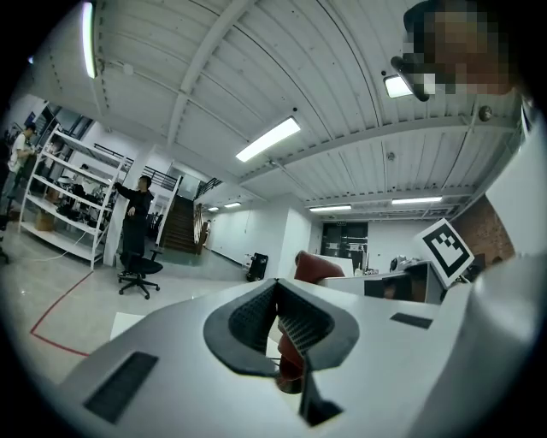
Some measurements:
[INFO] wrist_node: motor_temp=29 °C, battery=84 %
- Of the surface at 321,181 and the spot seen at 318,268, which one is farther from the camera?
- The surface at 321,181
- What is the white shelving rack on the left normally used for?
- Storing items
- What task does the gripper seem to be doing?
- It seems to be reaching for or holding a reddish-brown object.
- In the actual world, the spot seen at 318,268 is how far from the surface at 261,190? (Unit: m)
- 3.90 m
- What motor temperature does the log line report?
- The log line reports a motor temperature of 29 °C.
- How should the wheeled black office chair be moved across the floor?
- Roll it gently on its casters, holding it by the backrest.
